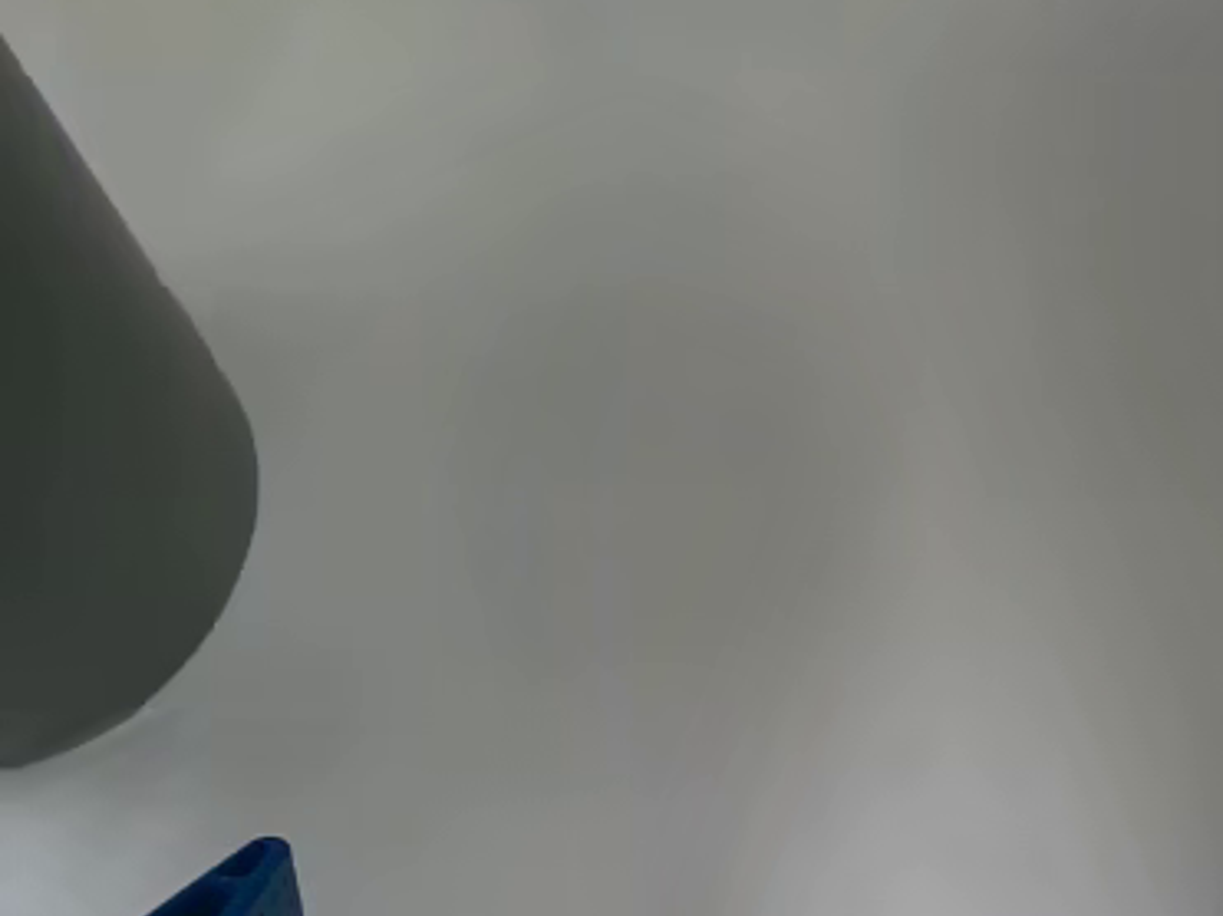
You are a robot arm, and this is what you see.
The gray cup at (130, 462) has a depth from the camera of 0.323 m.
